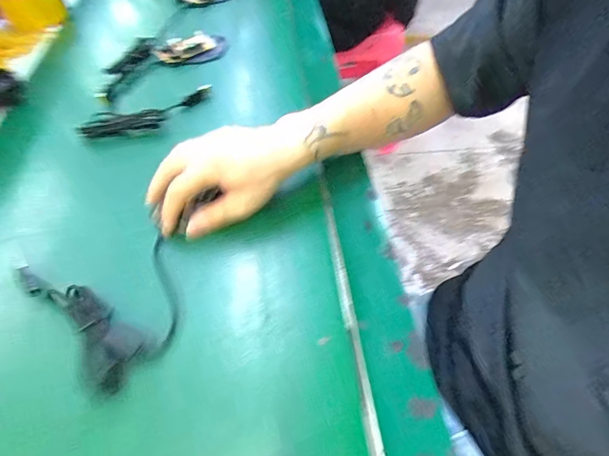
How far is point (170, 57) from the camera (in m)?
0.55
